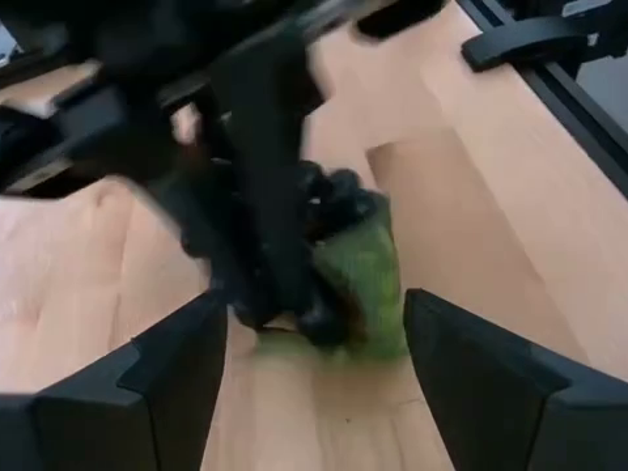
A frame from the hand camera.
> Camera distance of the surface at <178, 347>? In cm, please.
7.1 cm.
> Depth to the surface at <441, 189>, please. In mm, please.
206 mm.
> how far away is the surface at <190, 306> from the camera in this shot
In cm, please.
9.2 cm.
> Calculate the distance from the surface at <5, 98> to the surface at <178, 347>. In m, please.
0.470 m.
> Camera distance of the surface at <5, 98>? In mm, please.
404 mm.
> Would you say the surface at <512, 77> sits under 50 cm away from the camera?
Yes.
